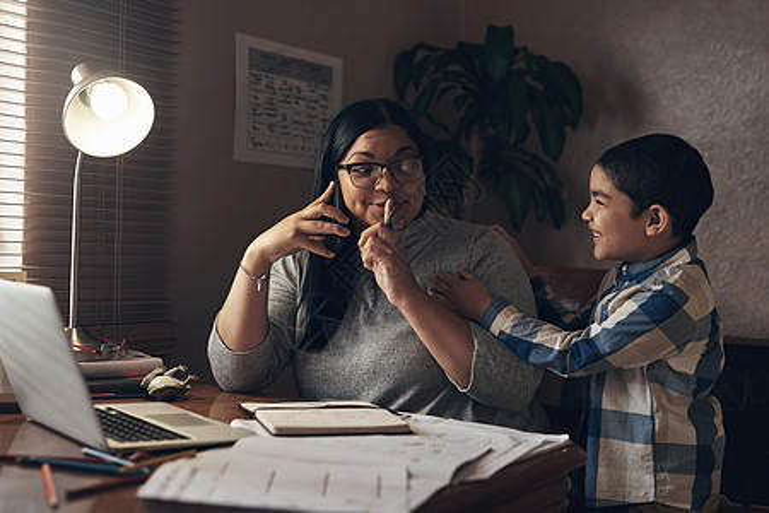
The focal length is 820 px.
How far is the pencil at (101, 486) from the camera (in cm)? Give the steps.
Edges: (64, 495), (148, 475)
Real size parallel to the image plane: about 10.0 cm
Apparent size = sqrt((148 - 64)^2 + (495 - 475)^2) = 86 px
Distance = focal length * real size / apparent size = 820 * 10.0 / 86 = 95.3 cm
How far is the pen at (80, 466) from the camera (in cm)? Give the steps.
Edges: (13, 458), (148, 472)
Real size parallel to the image plane: about 16.5 cm
Apparent size = sqrt((148 - 13)^2 + (472 - 458)^2) = 136 px
Distance = focal length * real size / apparent size = 820 * 16.5 / 136 = 99.5 cm
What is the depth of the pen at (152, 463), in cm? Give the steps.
Edges: (119, 472), (195, 450)
Real size parallel to the image plane: about 9.7 cm
Apparent size = sqrt((195 - 119)^2 + (472 - 450)^2) = 79 px
Distance = focal length * real size / apparent size = 820 * 9.7 / 79 = 100.7 cm
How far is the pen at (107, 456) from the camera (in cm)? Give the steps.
Edges: (81, 449), (132, 465)
Real size parallel to the image plane: about 6.7 cm
Apparent size = sqrt((132 - 81)^2 + (465 - 449)^2) = 53 px
Distance = focal length * real size / apparent size = 820 * 6.7 / 53 = 103.7 cm
